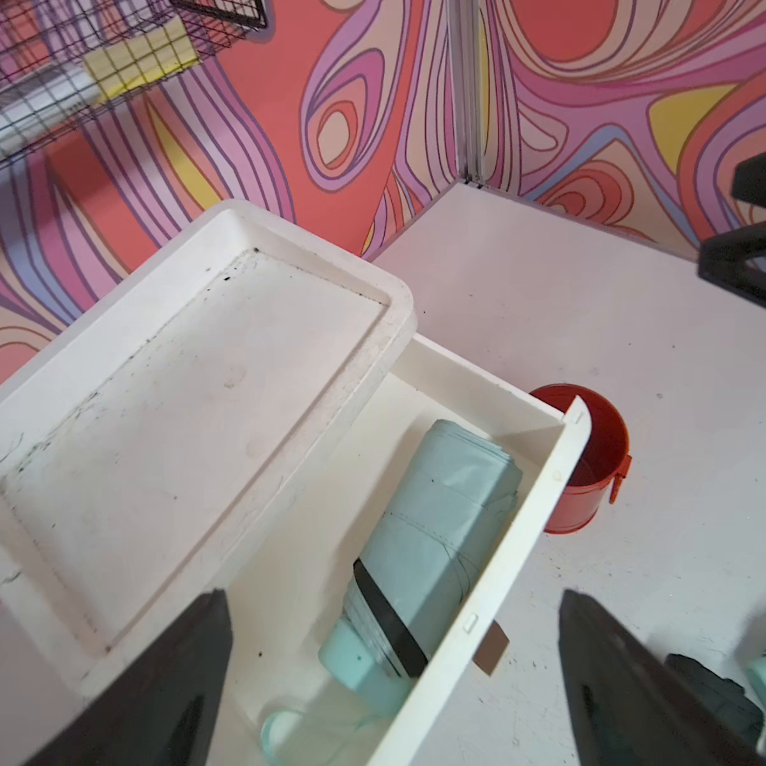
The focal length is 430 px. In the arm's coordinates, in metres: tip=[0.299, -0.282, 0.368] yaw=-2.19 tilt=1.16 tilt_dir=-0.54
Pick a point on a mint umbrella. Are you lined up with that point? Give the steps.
Mint umbrella: pixel (428, 530)
Going straight down, the gripper lands at: (439, 686)
Error right in the picture ~ -0.003 m
Error up in the picture ~ 0.074 m
Picture right, in the arm's axes = (cos(yaw), sin(yaw)) = (cos(-2.19), sin(-2.19)) = (-0.580, -0.814)
Picture up, in the arm's axes = (-sin(yaw), cos(yaw)) = (0.814, -0.580)
Move = error right * picture right + error up * picture up = -0.003 * (-0.580, -0.814) + 0.074 * (0.814, -0.580) = (0.062, -0.040) m
Target = tip + move = (0.299, -0.282) + (0.062, -0.040) = (0.361, -0.322) m
Distance to move = sqrt(0.062**2 + (-0.040)**2) = 0.074 m
Lined up (within 0.02 m)? 0.074 >= 0.02, so no
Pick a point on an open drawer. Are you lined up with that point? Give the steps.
Open drawer: pixel (504, 563)
Going straight down, the gripper lands at: (439, 686)
Error right in the picture ~ 0.037 m
Error up in the picture ~ 0.048 m
Picture right, in the arm's axes = (cos(yaw), sin(yaw)) = (cos(-2.19), sin(-2.19)) = (-0.580, -0.814)
Picture up, in the arm's axes = (-sin(yaw), cos(yaw)) = (0.814, -0.580)
Move = error right * picture right + error up * picture up = 0.037 * (-0.580, -0.814) + 0.048 * (0.814, -0.580) = (0.018, -0.058) m
Target = tip + move = (0.299, -0.282) + (0.018, -0.058) = (0.317, -0.340) m
Distance to move = sqrt(0.018**2 + (-0.058)**2) = 0.061 m
Lined up (within 0.02 m)? 0.061 >= 0.02, so no
